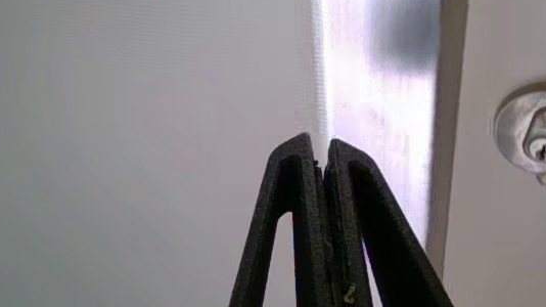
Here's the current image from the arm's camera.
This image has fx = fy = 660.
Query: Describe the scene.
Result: Two black gripper fingers reach up from the bottom of the view, with their tips close together. Behind them is a plain pale grey surface, with a bright, shiny vertical strip to its right. A round metal lock is partly visible at the right edge.
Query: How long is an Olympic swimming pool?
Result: 50 metres
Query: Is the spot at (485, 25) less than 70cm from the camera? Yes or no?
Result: yes
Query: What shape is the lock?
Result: The lock looks round.
